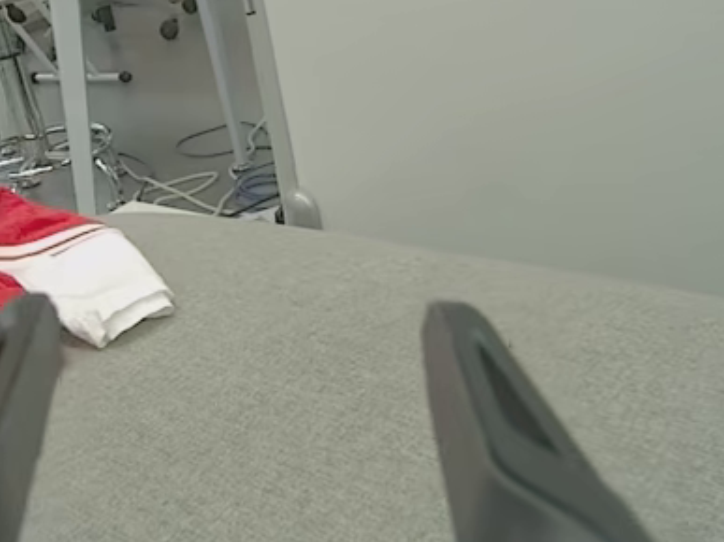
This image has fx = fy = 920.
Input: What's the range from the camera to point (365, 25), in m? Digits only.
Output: 0.768
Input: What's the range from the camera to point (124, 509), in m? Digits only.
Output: 0.335
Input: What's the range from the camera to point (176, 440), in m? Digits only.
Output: 0.368
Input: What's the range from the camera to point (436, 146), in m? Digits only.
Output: 0.783
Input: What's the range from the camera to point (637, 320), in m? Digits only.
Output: 0.423
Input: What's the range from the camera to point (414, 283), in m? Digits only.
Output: 0.477
